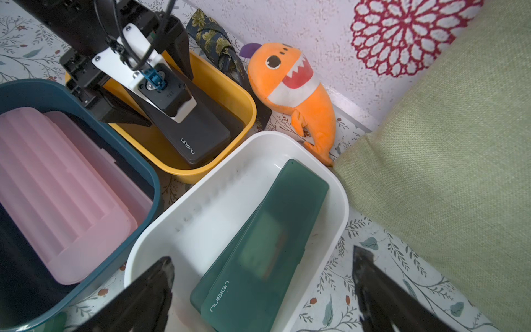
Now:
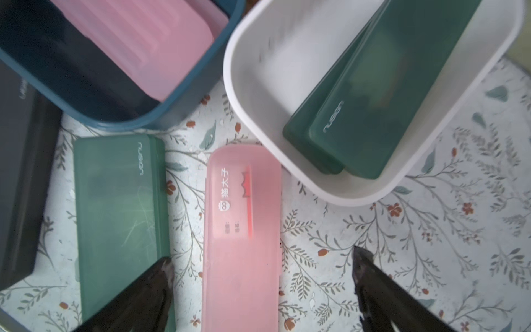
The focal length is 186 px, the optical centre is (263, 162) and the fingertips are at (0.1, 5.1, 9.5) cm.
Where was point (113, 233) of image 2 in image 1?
out of view
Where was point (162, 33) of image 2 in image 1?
[90, 225]
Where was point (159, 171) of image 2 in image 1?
out of view
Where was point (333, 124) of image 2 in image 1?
[220, 302]
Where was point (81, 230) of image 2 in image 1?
out of view
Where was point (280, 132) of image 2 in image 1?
[188, 298]
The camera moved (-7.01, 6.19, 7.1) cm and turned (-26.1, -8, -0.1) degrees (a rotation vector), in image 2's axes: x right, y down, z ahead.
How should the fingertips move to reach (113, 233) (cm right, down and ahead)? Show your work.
Match in image 1: out of view, so can't triangulate
Depth by eye ≈ 16.7 cm
Right of the camera ≈ -13.5 cm
Down from the camera ≈ 6.0 cm
Offset = (right, down, depth) - fingertips = (-13.5, 6.0, 16.7) - (0.1, 5.1, 9.5) = (-13.6, 0.9, 7.2) cm
Between the fingers? no
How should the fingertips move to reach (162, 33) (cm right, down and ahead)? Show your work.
Match in image 1: (90, 225)
Lens distortion: small, but non-square pixels can throw off triangulation
Depth by eye ≈ 13.8 cm
Right of the camera ≈ -7.5 cm
Down from the camera ≈ -8.9 cm
Offset = (right, down, depth) - fingertips = (-7.5, -8.9, 13.8) - (0.1, 5.1, 9.5) = (-7.6, -14.0, 4.3) cm
Between the fingers? no
